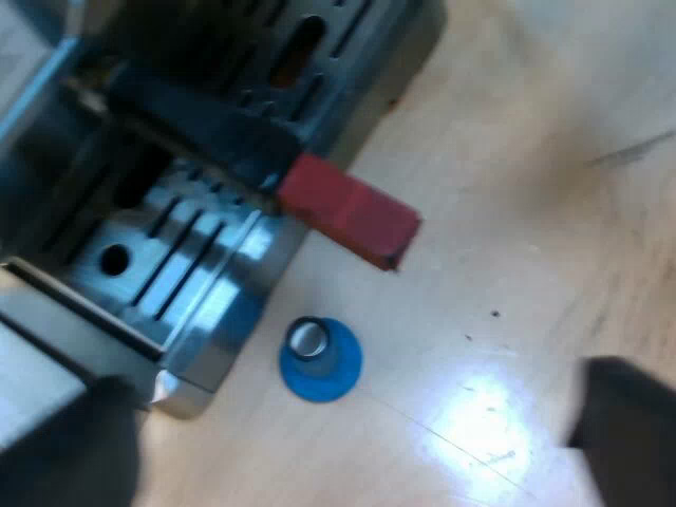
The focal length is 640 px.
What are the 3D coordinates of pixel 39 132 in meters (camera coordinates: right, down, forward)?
(-0.165, -0.074, 0.347)

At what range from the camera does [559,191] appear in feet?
1.365

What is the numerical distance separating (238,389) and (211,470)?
0.161 feet

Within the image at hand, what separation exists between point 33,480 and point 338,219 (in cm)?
14.2

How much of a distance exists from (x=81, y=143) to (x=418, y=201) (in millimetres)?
210

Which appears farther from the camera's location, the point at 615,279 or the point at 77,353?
the point at 615,279

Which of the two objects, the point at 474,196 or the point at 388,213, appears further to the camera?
the point at 474,196

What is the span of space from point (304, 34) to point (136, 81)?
0.644 ft

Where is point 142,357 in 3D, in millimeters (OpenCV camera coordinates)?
(-110, 47, 347)

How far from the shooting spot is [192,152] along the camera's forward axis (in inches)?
8.81

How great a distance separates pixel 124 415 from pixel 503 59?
0.408m

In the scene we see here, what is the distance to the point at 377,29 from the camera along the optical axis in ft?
1.284

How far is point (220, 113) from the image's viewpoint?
0.222 meters

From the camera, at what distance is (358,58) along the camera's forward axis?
38.8 cm

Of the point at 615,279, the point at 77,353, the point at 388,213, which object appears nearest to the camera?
the point at 388,213

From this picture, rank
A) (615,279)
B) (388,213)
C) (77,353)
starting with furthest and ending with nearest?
(615,279), (77,353), (388,213)

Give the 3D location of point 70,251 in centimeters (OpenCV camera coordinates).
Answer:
(-15.6, -1.0, 36.6)

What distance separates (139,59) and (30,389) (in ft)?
0.660

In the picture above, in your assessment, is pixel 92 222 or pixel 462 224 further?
pixel 462 224

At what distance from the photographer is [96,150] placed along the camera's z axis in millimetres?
384

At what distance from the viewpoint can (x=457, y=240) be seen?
0.412 metres

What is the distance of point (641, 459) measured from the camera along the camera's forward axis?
95mm

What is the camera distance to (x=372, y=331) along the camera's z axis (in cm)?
39.9
